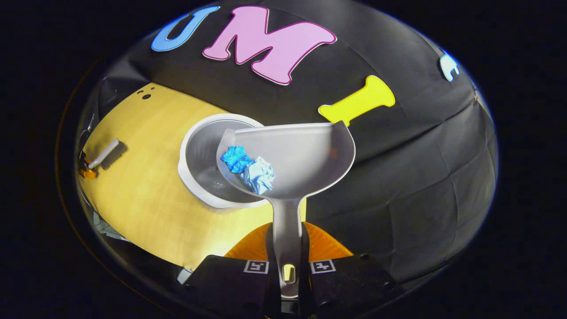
the light blue paper ball at [259, 175] distance from viewpoint ... 170 mm
distance camera to the pale grey plastic dustpan at [305, 155] ... 179 mm
the light blue paper ball at [259, 175] to the pale grey plastic dustpan at [305, 155] straight line ... 65 mm
the bright blue paper ball at [235, 158] distance to camera ... 176 mm
sensor-to-spot at pixel [233, 109] distance ... 542 mm
the spot at pixel [246, 237] observed depth ... 102 mm
the spot at pixel [188, 101] distance from lens ... 496 mm
